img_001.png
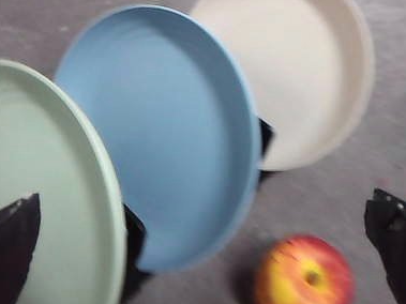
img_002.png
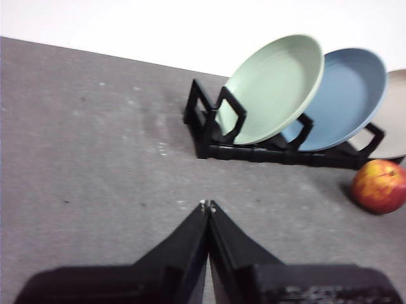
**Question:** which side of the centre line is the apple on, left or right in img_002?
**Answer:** right

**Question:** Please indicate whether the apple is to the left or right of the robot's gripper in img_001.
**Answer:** right

